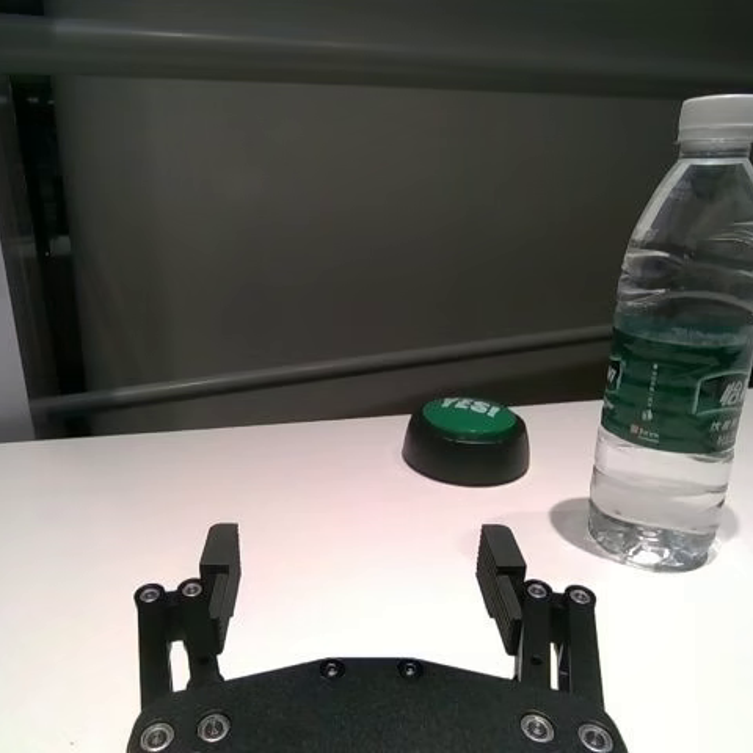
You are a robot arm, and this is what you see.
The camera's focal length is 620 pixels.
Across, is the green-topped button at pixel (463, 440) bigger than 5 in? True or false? false
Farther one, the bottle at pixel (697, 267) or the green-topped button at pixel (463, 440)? the green-topped button
